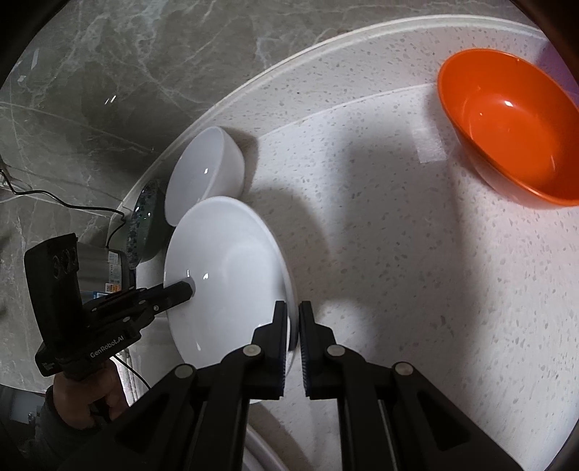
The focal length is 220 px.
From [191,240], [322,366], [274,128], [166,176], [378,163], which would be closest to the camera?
[322,366]

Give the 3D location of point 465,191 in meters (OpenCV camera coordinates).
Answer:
(0.106, -0.036, 0.100)

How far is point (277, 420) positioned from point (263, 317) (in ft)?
0.309

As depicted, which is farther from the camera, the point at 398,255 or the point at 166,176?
the point at 166,176

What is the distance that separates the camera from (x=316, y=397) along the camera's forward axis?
0.213 feet

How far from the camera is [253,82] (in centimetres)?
15.3

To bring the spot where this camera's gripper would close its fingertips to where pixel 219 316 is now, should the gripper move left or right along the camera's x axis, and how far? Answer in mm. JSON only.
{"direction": "left", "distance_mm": 60}

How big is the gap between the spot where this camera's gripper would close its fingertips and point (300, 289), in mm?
30

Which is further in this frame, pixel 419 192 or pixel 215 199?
pixel 215 199

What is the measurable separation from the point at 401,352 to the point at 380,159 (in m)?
0.126

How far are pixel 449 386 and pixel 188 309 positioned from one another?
20.6 centimetres

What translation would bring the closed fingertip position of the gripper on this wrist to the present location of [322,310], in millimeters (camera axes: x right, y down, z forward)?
(20, 3, 15)

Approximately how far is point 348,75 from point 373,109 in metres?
0.036

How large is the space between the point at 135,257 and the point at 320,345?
0.342 meters

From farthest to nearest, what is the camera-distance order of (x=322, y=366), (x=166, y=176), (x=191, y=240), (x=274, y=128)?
(x=166, y=176)
(x=274, y=128)
(x=191, y=240)
(x=322, y=366)

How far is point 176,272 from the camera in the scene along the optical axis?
180mm

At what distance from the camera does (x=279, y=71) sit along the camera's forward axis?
0.138m

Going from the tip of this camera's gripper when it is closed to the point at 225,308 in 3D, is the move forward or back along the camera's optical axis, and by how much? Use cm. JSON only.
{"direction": "forward", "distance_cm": 4.4}

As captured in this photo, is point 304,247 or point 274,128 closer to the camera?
point 304,247

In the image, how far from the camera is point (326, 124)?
0.169 meters

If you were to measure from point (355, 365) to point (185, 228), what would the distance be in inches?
6.46

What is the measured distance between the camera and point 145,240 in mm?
258

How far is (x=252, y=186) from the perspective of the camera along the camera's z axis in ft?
0.679

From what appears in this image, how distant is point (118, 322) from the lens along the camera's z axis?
0.407 feet

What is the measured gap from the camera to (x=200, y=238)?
176 mm

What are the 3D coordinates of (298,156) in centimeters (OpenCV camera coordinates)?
(0.7, -8.2, 18.0)

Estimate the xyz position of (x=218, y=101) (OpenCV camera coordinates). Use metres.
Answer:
(-0.071, -0.148, 0.175)
